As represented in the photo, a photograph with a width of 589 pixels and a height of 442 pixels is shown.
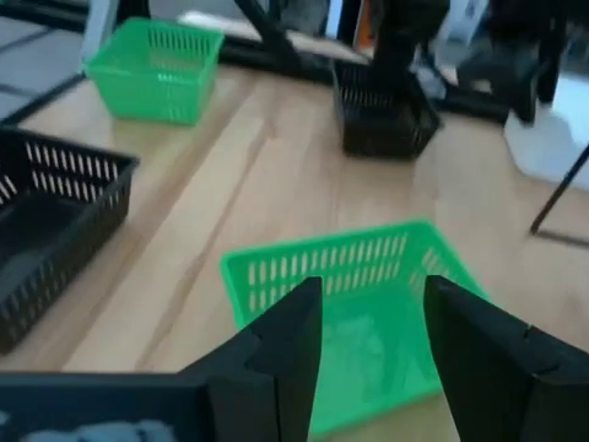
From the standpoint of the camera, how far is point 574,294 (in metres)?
0.318

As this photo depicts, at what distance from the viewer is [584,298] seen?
1.030 feet

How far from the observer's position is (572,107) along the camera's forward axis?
456 millimetres

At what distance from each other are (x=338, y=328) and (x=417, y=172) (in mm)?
224

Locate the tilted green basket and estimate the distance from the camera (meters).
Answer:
(357,306), 0.291 meters

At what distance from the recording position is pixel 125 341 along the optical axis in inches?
10.09

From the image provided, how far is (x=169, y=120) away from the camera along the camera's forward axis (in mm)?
441

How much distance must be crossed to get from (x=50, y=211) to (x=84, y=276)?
0.244 ft

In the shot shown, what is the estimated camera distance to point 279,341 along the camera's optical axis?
68 millimetres

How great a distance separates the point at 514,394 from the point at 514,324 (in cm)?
1.5

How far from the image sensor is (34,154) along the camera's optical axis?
0.320m

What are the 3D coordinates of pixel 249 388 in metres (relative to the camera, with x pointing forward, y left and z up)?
(0.047, 0.005, -0.019)

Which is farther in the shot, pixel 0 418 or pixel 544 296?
pixel 544 296

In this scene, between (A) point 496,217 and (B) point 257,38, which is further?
(B) point 257,38

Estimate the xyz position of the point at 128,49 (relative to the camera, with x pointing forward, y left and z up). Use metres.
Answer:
(0.487, 0.194, 0.202)

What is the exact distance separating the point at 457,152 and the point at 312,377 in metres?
0.442

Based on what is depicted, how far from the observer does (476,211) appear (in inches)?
15.20

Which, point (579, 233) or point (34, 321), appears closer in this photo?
point (34, 321)
